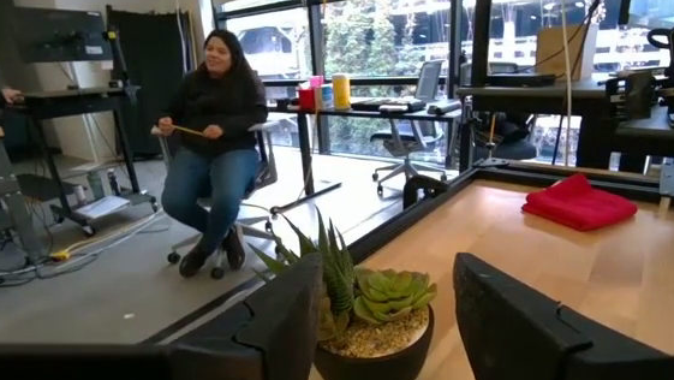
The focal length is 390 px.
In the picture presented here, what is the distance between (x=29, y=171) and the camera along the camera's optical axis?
9.942 feet

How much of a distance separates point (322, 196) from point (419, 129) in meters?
0.926

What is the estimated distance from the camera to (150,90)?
3.624 metres

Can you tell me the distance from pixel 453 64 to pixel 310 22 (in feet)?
4.840

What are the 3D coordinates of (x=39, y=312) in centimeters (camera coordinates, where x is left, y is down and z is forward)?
(142.2, 58.4, 188.6)

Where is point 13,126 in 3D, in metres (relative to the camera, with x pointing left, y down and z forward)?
(2.385, -0.464, 2.975)

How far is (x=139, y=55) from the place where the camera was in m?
3.577

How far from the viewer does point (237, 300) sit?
6.193 feet

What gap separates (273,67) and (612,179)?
371.2cm

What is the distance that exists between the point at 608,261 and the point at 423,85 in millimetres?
2482

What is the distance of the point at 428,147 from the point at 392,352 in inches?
108.80

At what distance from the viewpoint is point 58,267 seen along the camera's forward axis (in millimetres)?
2318

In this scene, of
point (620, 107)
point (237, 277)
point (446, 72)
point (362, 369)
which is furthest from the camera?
point (446, 72)

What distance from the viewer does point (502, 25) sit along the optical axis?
2811 millimetres

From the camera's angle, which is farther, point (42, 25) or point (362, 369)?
point (42, 25)

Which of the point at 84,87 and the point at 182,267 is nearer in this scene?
the point at 182,267

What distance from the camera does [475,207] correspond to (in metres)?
0.643

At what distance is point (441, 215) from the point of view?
24.36 inches

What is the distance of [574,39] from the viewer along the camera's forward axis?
106.3 cm

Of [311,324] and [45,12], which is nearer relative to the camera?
[311,324]

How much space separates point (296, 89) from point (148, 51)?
5.975 ft

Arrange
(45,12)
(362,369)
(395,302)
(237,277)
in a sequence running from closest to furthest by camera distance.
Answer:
(362,369) < (395,302) < (237,277) < (45,12)

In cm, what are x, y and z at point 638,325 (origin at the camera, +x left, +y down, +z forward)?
(-28.2, 12.6, 34.3)
